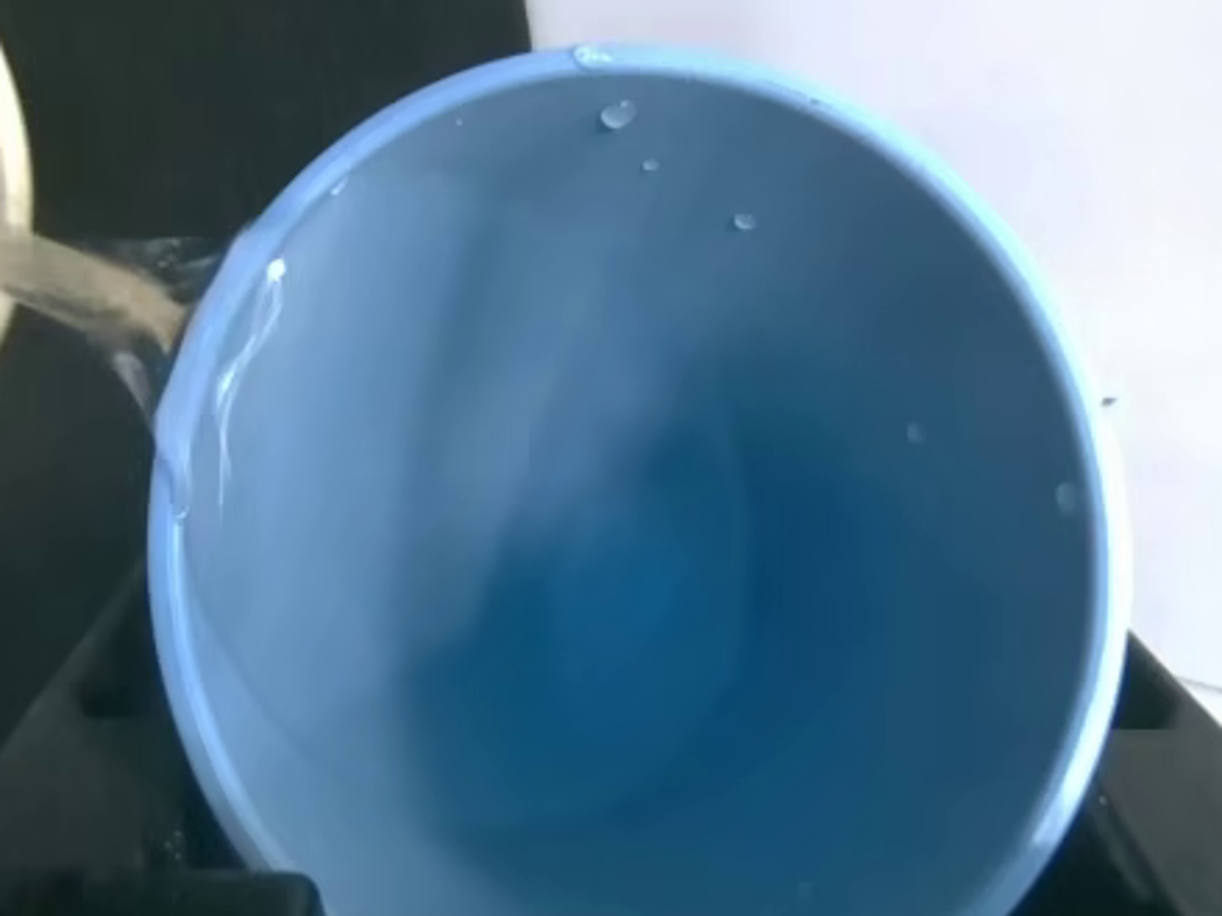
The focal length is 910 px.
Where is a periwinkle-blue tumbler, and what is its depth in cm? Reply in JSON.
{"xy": [641, 499], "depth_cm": 12.0}
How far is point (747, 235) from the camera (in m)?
0.094
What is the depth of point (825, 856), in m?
0.089
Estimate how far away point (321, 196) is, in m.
0.074
